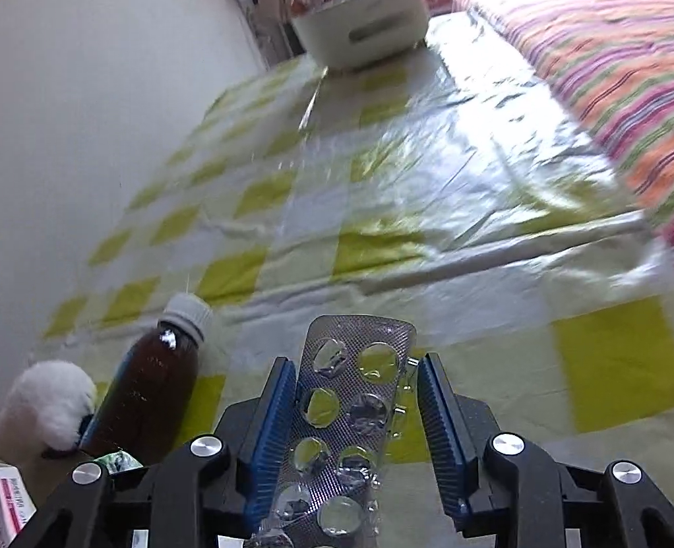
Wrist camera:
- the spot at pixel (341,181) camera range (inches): 12.9
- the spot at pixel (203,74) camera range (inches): 40.9
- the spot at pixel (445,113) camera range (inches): 13.9
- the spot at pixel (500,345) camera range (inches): 6.5
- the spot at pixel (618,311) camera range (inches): 5.9
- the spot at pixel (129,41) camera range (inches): 29.7
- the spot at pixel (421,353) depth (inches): 7.1
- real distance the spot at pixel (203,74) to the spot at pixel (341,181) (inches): 37.8
